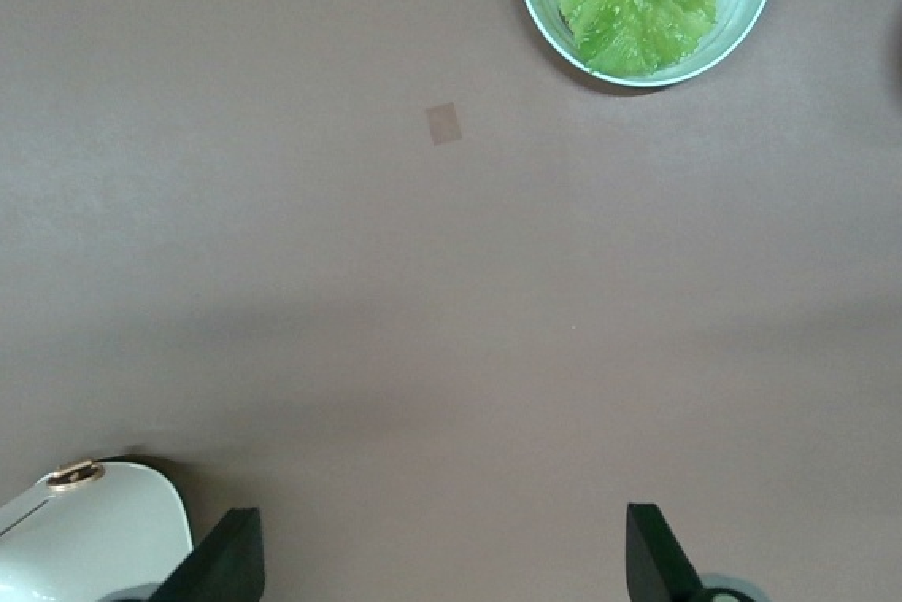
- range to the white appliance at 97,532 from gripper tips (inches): 15.8
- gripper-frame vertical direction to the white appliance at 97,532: down
